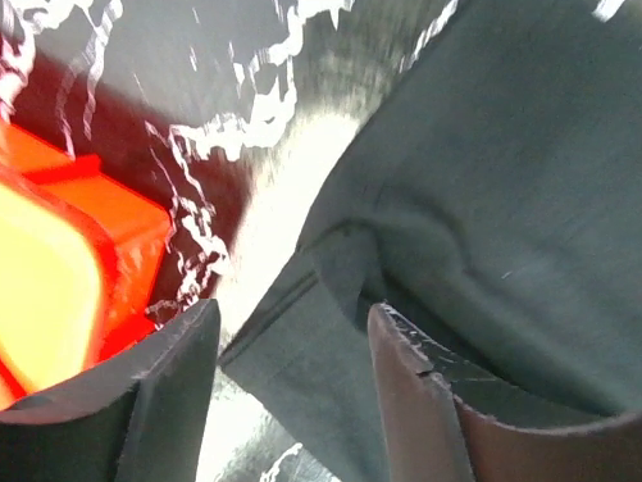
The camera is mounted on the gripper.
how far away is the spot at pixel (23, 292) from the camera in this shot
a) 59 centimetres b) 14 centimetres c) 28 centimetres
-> c) 28 centimetres
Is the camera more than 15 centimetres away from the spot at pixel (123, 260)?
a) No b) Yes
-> b) Yes
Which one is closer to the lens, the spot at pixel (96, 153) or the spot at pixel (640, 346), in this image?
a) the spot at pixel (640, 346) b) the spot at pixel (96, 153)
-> a) the spot at pixel (640, 346)
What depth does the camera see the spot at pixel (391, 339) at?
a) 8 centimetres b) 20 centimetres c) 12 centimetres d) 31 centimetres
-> c) 12 centimetres
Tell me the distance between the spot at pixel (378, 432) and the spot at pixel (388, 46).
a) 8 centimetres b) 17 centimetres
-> b) 17 centimetres
